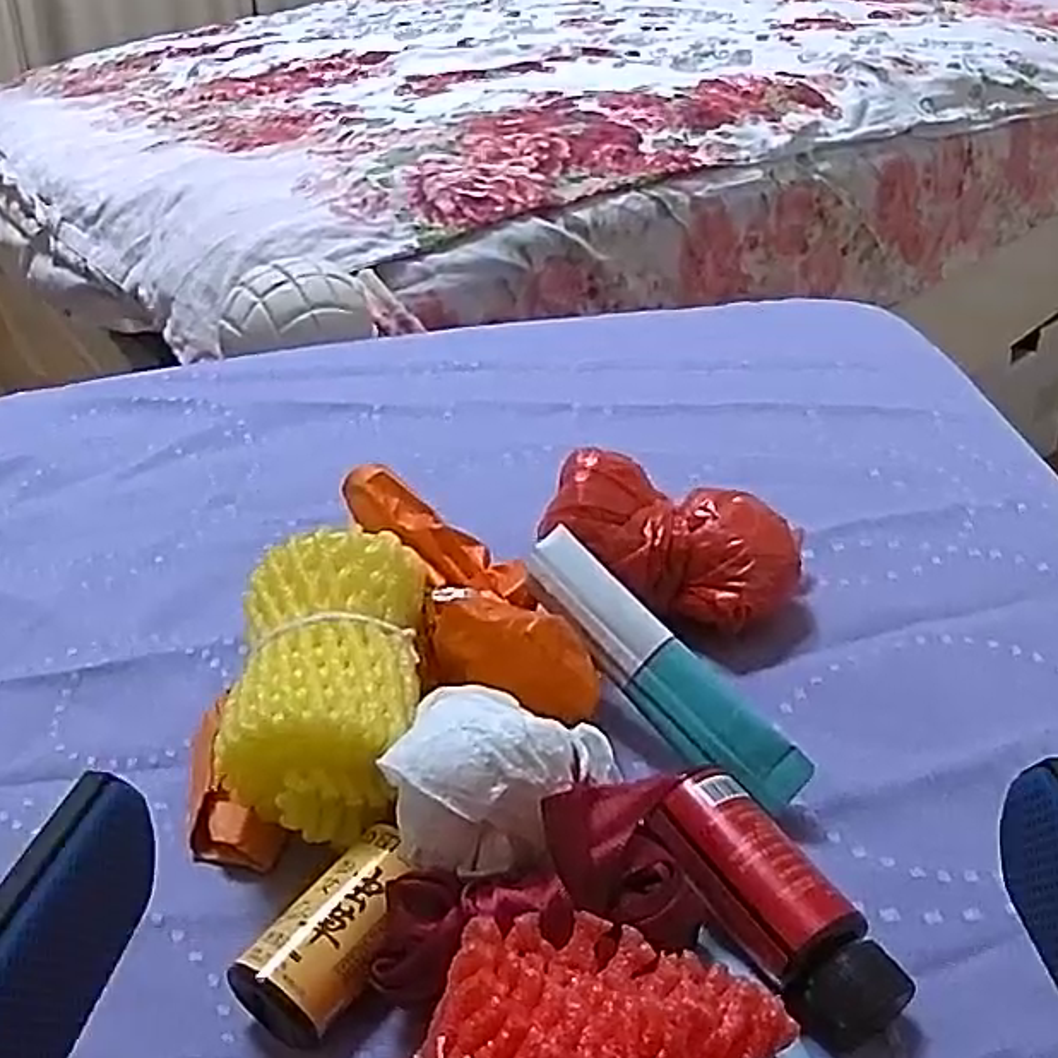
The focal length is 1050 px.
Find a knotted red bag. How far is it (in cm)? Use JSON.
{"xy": [680, 541], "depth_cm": 30.1}
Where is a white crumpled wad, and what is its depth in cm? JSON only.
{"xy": [483, 772], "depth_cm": 20.4}
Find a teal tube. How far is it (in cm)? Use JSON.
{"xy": [671, 670], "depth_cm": 25.8}
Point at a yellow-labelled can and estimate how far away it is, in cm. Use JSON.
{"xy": [329, 935], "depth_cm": 19.9}
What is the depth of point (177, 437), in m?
0.430
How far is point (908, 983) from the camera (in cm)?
18.7
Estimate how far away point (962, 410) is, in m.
0.405
